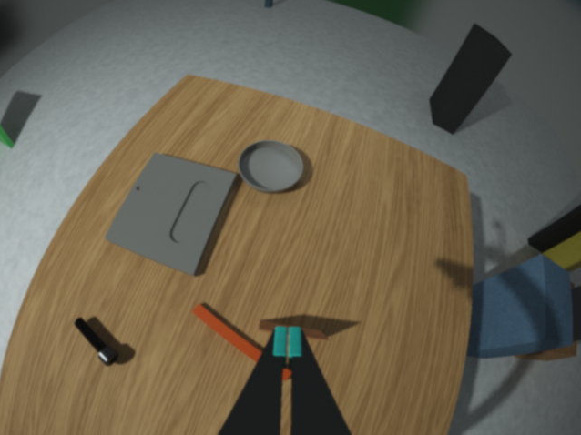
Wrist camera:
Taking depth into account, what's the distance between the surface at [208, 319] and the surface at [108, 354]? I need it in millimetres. 167
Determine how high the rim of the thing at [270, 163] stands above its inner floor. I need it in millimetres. 16
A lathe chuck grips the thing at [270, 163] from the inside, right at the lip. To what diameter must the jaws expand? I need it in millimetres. 117
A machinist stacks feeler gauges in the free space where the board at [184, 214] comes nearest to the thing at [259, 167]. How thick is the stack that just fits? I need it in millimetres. 5
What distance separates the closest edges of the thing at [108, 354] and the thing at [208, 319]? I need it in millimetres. 139
